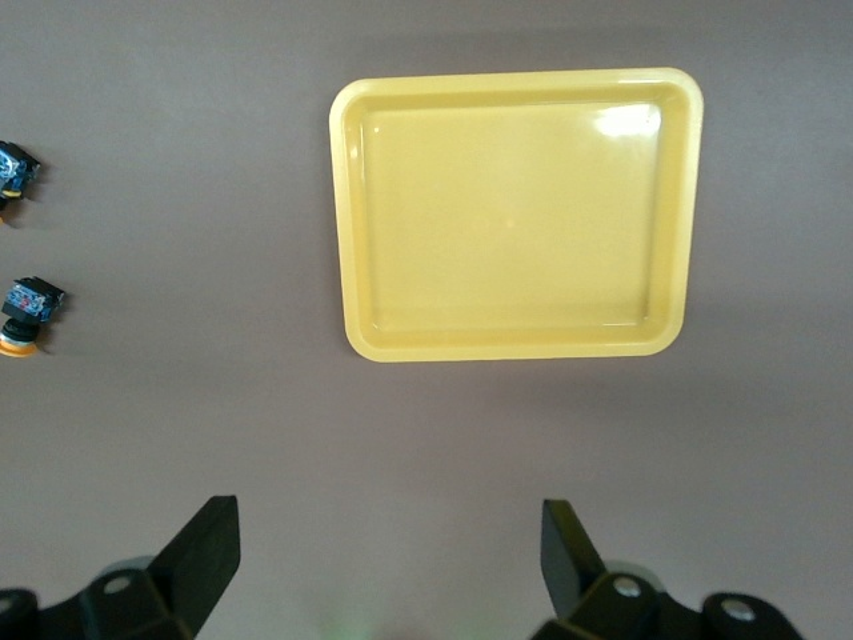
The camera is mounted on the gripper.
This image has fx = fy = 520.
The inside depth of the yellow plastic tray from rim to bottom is 2.4 centimetres.
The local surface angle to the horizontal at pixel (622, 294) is 1 deg.
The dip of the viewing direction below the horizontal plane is 75 deg.
